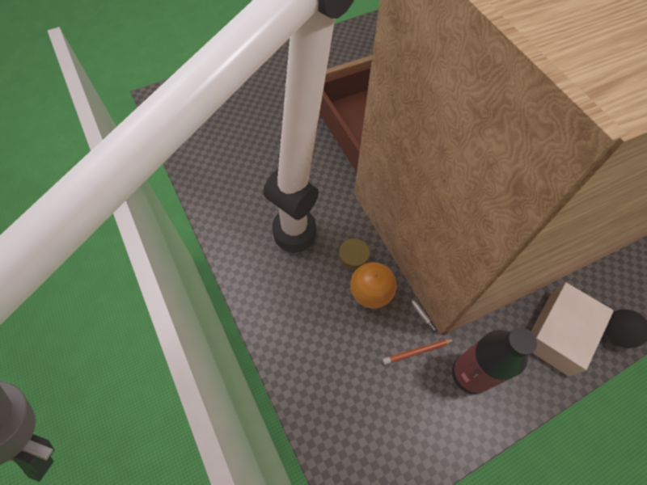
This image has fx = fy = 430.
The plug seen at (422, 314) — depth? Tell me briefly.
Its depth is about 0.658 metres.
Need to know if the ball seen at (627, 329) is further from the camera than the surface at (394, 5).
yes
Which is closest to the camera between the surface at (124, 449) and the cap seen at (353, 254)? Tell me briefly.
The cap seen at (353, 254) is the nearer one.
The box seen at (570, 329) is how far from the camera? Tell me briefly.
Looks like 0.611 metres.
